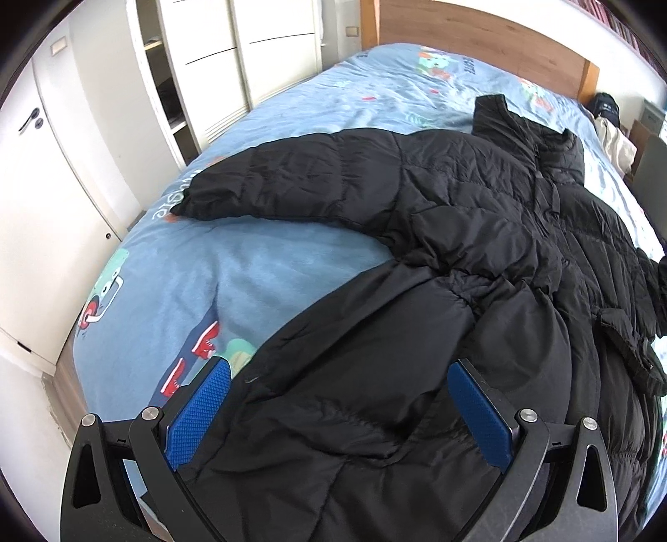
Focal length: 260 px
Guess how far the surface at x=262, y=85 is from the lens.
39.2 inches
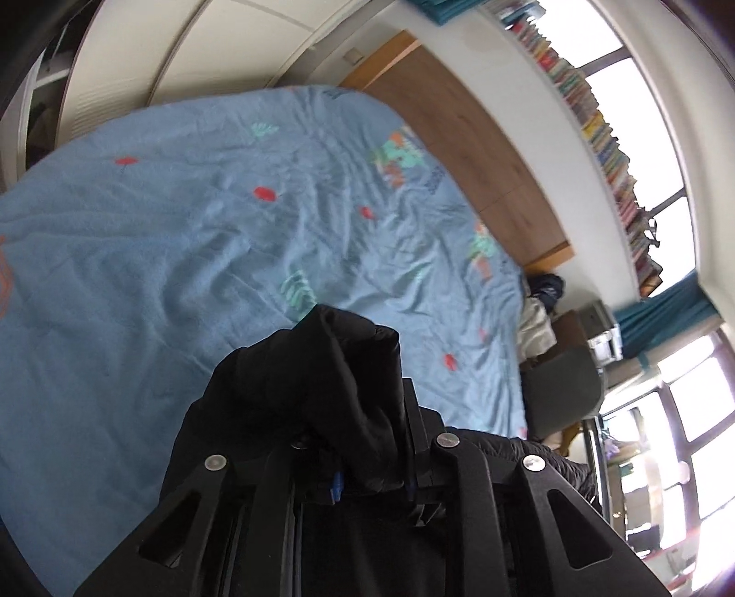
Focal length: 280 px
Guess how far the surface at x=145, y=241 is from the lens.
10.0 inches
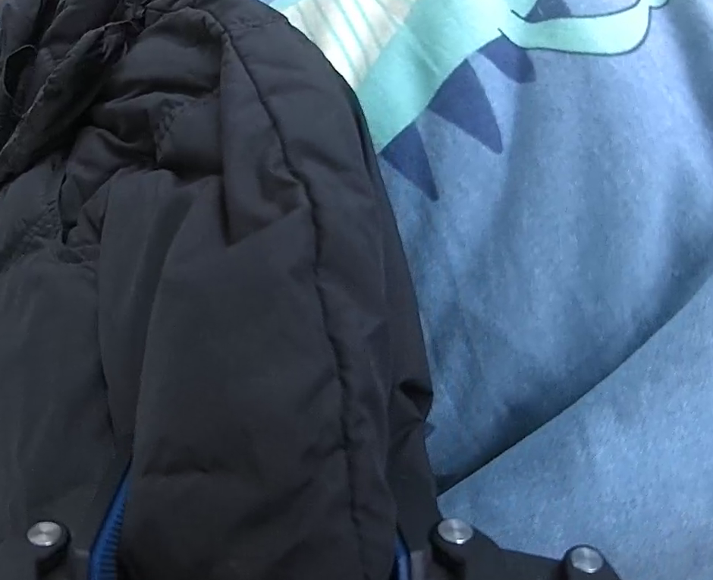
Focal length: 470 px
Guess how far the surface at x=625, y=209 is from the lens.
4.6 inches
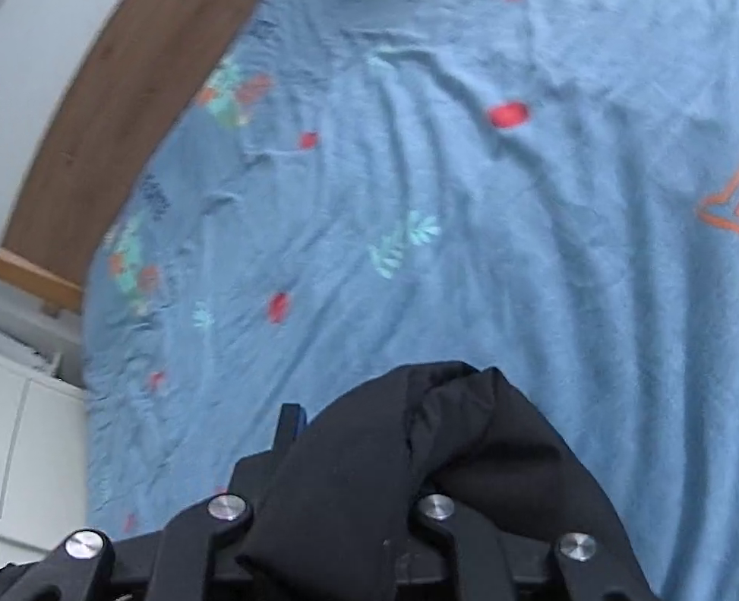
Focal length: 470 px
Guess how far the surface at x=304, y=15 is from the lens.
40.2 inches
